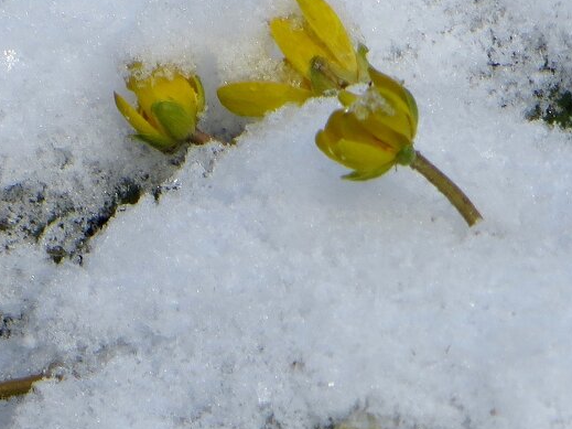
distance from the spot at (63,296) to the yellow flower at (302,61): 8 cm
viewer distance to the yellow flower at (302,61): 40 cm
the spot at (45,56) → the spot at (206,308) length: 10 cm
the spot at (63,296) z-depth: 40 cm
